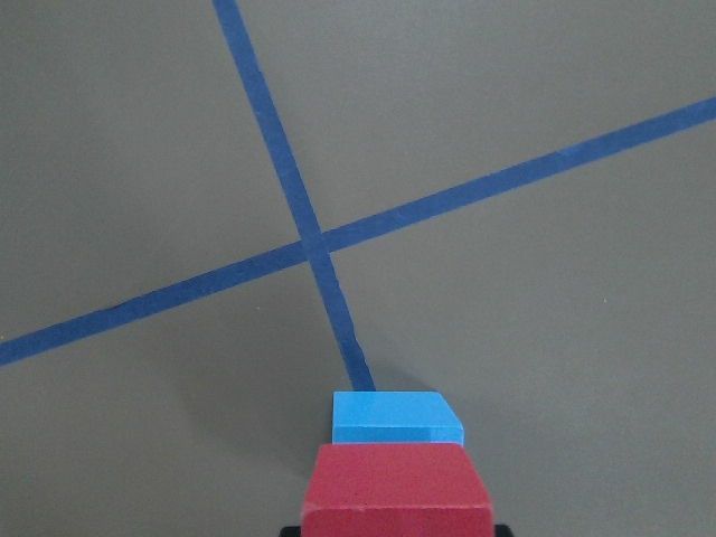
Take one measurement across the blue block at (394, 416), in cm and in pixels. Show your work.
Actual span ~ 4.9 cm
Opposite edges: (334, 416), (458, 418)
Span in pixels = sqrt((458 - 334)**2 + (418 - 416)**2) = 124 px
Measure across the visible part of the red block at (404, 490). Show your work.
Actual span ~ 4.8 cm
Opposite edges: (308, 490), (486, 490)
Span in pixels = 486 - 308 = 178 px
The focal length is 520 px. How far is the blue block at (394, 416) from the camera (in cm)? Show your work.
Depth = focal length * actual span / span in pixels = 520 * 4.9 / 124 = 20.5 cm
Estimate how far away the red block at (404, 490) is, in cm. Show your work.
Depth = focal length * actual span / span in pixels = 520 * 4.8 / 178 = 14.0 cm
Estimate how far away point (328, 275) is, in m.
0.241
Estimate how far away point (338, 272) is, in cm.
24.1
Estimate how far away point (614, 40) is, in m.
0.240
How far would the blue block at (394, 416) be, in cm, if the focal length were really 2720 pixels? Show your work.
Depth = focal length * actual span / span in pixels = 2720 * 4.9 / 124 = 107.5 cm
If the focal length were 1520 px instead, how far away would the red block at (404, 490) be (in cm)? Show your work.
Depth = focal length * actual span / span in pixels = 1520 * 4.8 / 178 = 41.0 cm
